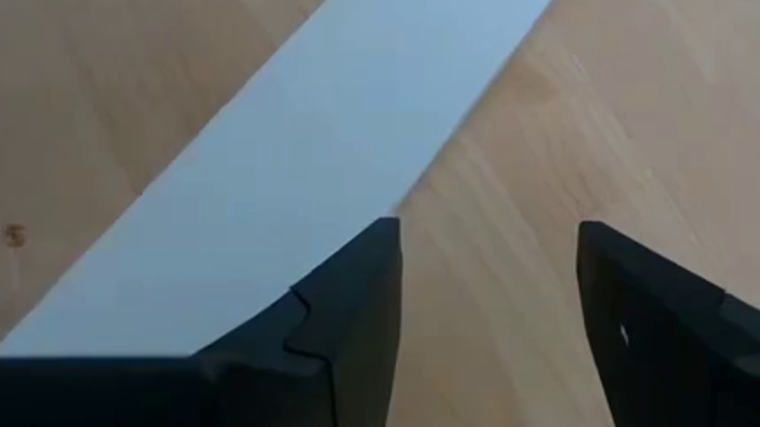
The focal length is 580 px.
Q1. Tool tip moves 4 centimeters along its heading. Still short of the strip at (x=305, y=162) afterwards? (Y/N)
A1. Y

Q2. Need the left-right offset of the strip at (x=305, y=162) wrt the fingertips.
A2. left: 4.5 centimeters

